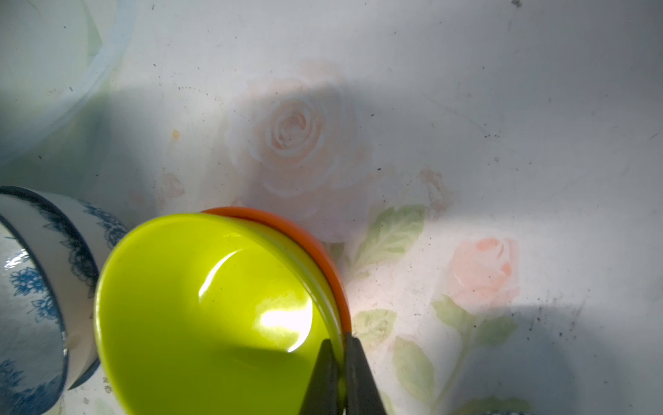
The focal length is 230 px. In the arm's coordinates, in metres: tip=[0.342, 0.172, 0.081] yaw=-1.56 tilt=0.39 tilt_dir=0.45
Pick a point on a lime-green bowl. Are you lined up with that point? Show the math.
Lime-green bowl: pixel (215, 322)
Spot straight below the gripper: (353, 280)
Error right in the picture ≈ -0.075 m
Error up in the picture ≈ -0.011 m
Picture right, in the arm's axes = (cos(yaw), sin(yaw)) = (cos(-1.56), sin(-1.56)) = (0.011, -1.000)
Picture up, in the arm's axes = (-sin(yaw), cos(yaw)) = (1.000, 0.011)
Move = error right × picture right + error up × picture up = -0.075 × (0.011, -1.000) + (-0.011) × (1.000, 0.011) = (-0.012, 0.075) m
Target = tip + move = (0.342, 0.172) + (-0.012, 0.075) = (0.330, 0.247) m
Distance to move = √((-0.012)² + 0.075²) = 0.076 m
Lined up (within 0.02 m)? 0.076 ≥ 0.02, so no
